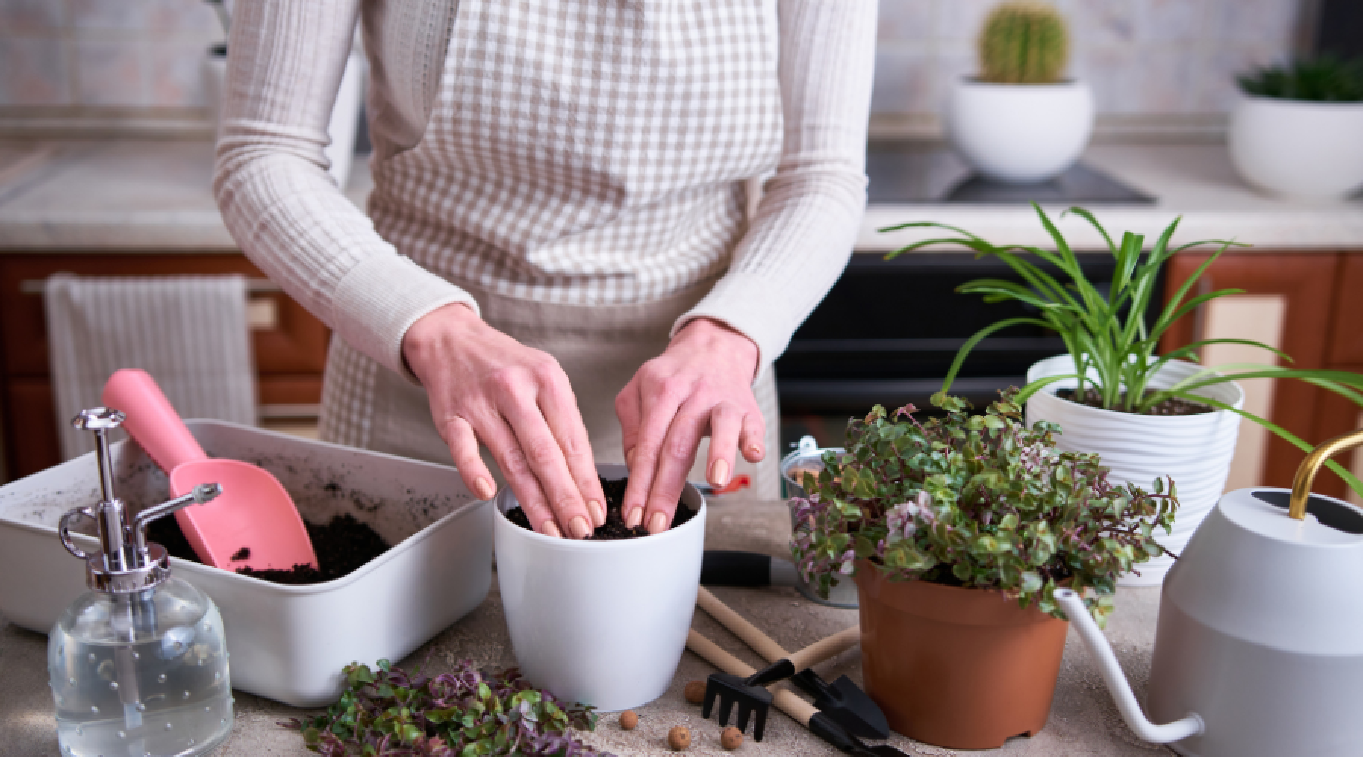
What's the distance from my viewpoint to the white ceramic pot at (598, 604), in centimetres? 85.7 cm
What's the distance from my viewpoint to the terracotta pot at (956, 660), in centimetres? 84.0 cm
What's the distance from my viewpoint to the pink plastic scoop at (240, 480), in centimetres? 101.0 cm
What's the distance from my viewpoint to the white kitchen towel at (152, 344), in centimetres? 191.5 cm
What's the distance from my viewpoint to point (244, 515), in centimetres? 99.8 cm
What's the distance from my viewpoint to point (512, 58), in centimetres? 110.6 cm
